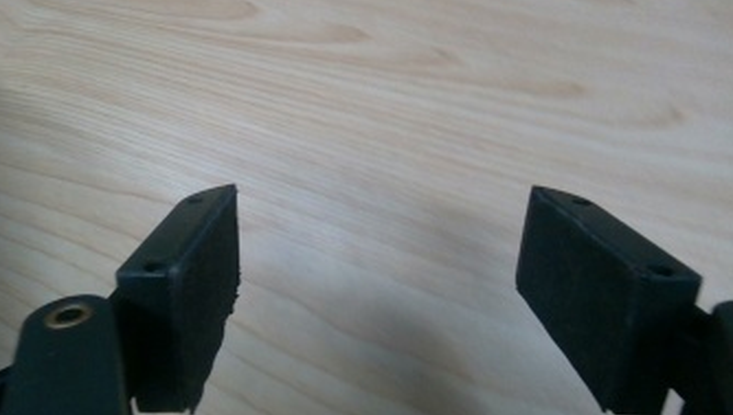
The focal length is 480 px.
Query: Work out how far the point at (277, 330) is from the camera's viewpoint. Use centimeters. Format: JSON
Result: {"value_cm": 13.3}
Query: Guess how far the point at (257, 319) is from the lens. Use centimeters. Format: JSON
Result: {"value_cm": 13.4}
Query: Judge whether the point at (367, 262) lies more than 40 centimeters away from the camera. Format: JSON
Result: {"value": false}
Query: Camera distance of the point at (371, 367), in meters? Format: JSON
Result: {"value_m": 0.128}
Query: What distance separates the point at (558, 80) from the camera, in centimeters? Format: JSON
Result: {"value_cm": 18.1}
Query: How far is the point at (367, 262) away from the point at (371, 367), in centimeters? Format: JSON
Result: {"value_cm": 3.0}
